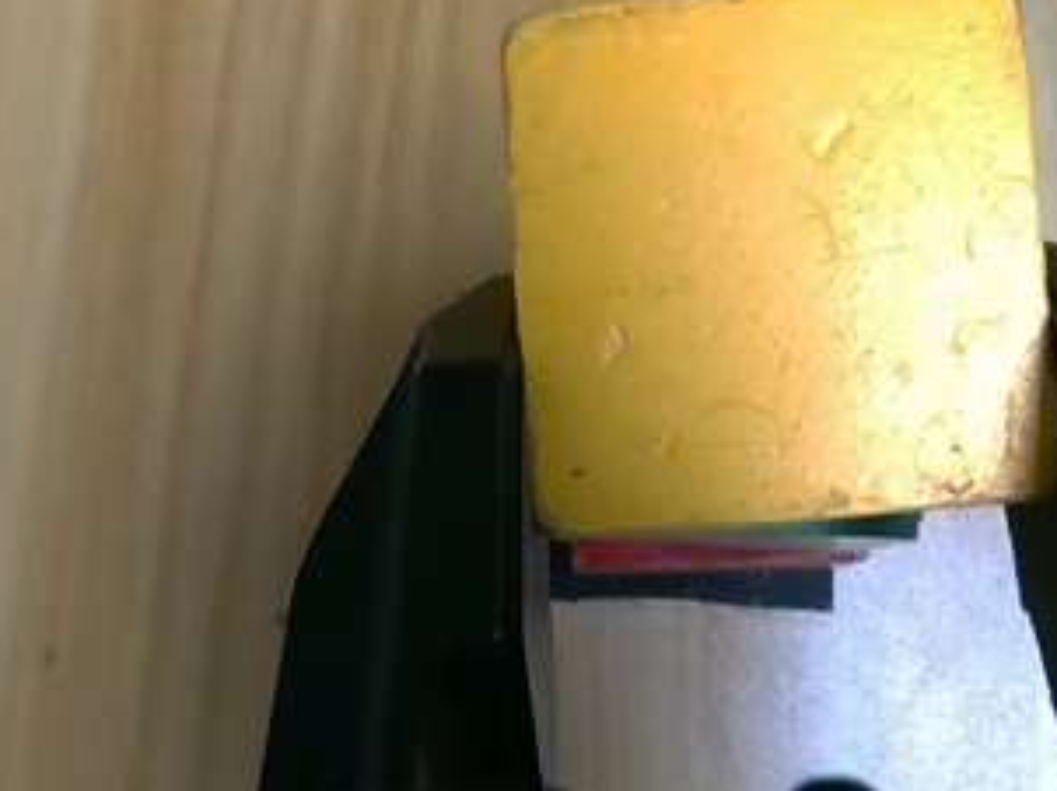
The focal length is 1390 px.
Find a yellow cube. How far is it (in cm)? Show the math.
Position in the image: (775, 187)
Opposite edges: (515, 283), (1037, 230)
Size in pixels = sqrt((1037 - 515)^2 + (283 - 230)^2) = 525 px
Real size ≈ 4.0 cm
Depth = focal length * real size / size in pixels = 1390 * 4.0 / 525 = 10.6 cm
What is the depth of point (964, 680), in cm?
21.7
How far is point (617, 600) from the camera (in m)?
0.220
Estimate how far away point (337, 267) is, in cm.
23.4
